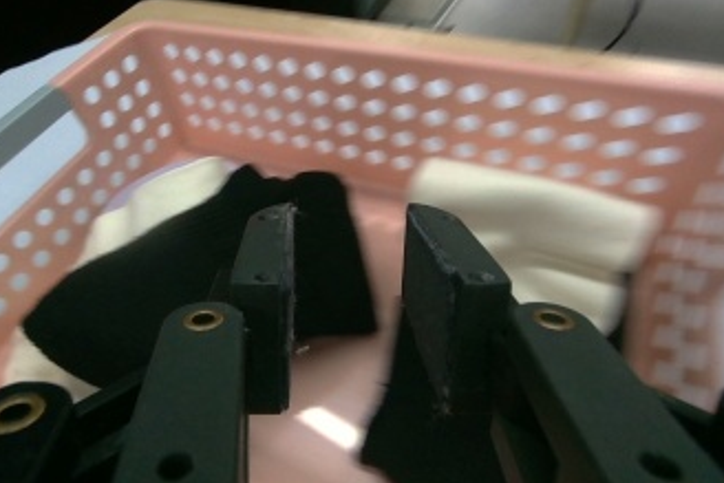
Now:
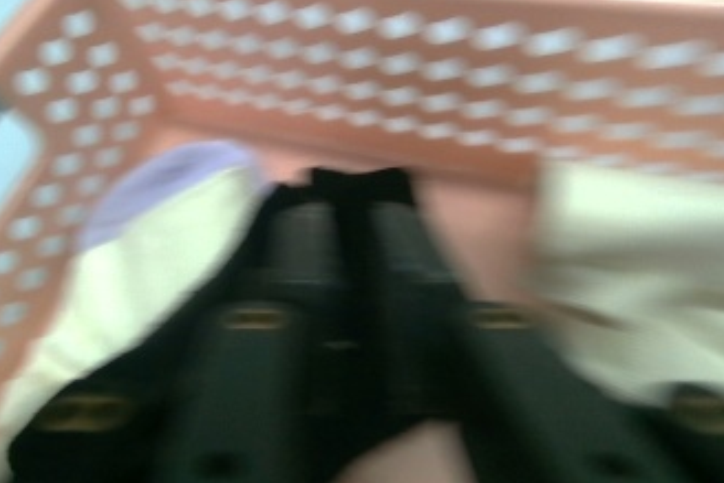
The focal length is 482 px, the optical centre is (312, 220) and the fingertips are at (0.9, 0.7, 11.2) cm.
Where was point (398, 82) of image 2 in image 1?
[344, 117]
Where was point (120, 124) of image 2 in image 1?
[145, 139]
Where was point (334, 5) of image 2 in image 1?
[299, 59]
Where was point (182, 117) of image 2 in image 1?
[192, 144]
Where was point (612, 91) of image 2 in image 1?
[479, 124]
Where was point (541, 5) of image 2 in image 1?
[425, 62]
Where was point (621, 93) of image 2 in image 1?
[485, 126]
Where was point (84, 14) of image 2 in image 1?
[135, 57]
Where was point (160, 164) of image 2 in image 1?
[167, 168]
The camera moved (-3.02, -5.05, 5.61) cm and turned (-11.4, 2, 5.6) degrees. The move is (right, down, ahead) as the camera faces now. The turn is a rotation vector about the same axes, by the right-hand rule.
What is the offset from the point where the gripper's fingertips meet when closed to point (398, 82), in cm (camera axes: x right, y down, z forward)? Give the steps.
Match in image 1: (344, 117)
Lens distortion: small
With the camera's turn undone = (344, 117) rotated by (11.4, -2, -5.6) degrees = (313, 9)
Parallax in x = 313 - 398 = -85 px
Pixels from centre = 313 - 312 = 1 px
Depth = (focal length * move right - pixels from centre * move ahead) / parallax = (482 * (-3.02) - 1 * 5.61) / (-85) = (-1455.64 - 5.61) / (-85) = -1461.25 / (-85) = 17.2 cm
Right of the camera = (x - centre x) * depth / focal length = (398 - 312) * 17.2 / 482 = 3.1 cm
Down from the camera = (y - centre y) * depth / focal length = (82 - 220) * 17.2 / 482 = -4.9 cm
Offset = (right, down, depth) - fingertips = (3.1, -4.9, 17.2) - (0.9, 0.7, 11.2) = (2.2, -5.6, 6.0) cm
Is that point where the fingertips would close? no
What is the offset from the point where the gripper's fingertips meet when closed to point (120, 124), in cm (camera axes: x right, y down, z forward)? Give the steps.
Match in image 1: (145, 139)
Lens distortion: small
With the camera's turn undone = (145, 139) rotated by (11.4, -2, -5.6) degrees = (104, 53)
Parallax in y = 53 - 124 = -71 px
Pixels from centre = 53 - 220 = -167 px
Depth = (focal length * move down - pixels from centre * move ahead) / parallax = (482 * (-5.05) - (-167) * 5.61) / (-71) = (-2434.1 - (-936.87)) / (-71) = -1497.23 / (-71) = 21.1 cm
Right of the camera = (x - centre x) * depth / focal length = (120 - 312) * 21.1 / 482 = -8.4 cm
Down from the camera = (y - centre y) * depth / focal length = (124 - 220) * 21.1 / 482 = -4.2 cm
Offset = (right, down, depth) - fingertips = (-8.4, -4.2, 21.1) - (0.9, 0.7, 11.2) = (-9.3, -4.9, 9.9) cm
Is that point where the fingertips would close? no
